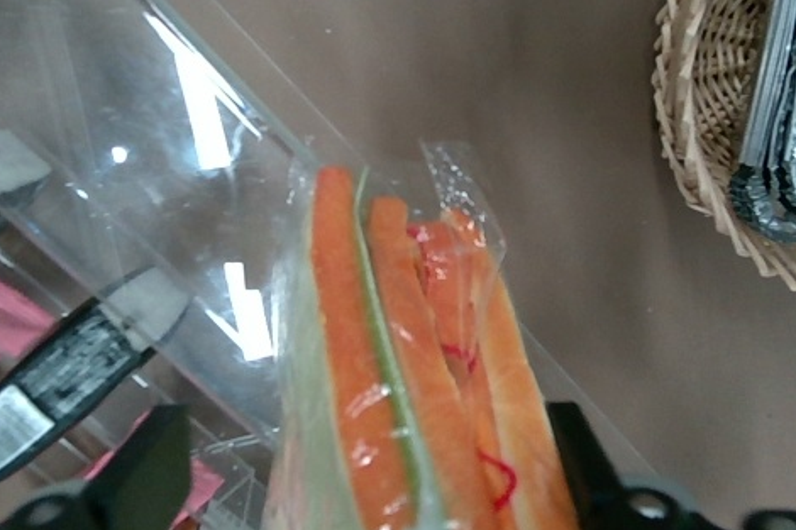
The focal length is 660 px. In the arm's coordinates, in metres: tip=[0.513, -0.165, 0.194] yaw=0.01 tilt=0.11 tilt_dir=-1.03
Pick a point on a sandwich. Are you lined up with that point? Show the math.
Sandwich: pixel (415, 417)
Where the gripper would land: (373, 413)
Error right in the picture ≈ 0.009 m
Error up in the picture ≈ 0.012 m
Picture right, in the arm's axes = (cos(yaw), sin(yaw)) = (cos(0.01), sin(0.01)) = (1.000, 0.010)
Picture up, in the arm's axes = (-sin(yaw), cos(yaw)) = (-0.010, 1.000)
Move = error right × picture right + error up × picture up = 0.009 × (1.000, 0.010) + 0.012 × (-0.010, 1.000) = (0.009, 0.012) m
Goal = tip + move = (0.513, -0.165) + (0.009, 0.012) = (0.522, -0.153) m
Length of the move = √(0.009² + 0.012²) = 0.015 m
Lined up (within 0.02 m)? 0.015 < 0.02, so yes
